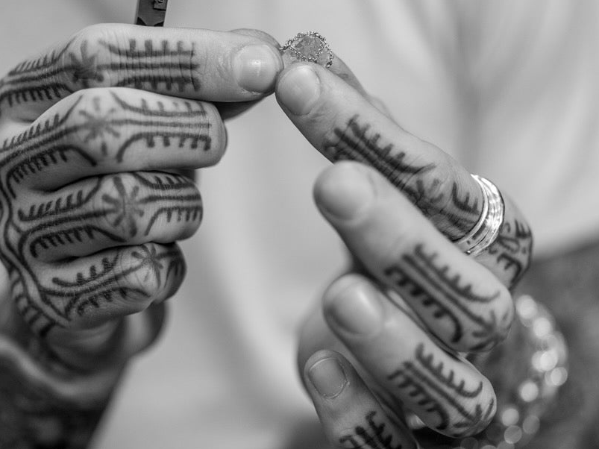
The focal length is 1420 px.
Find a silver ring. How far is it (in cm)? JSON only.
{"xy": [485, 220], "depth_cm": 38.1}
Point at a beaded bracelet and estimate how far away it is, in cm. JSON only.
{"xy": [509, 412], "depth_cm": 50.8}
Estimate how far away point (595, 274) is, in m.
0.609
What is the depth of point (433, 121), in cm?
60.3
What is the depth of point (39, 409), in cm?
47.9
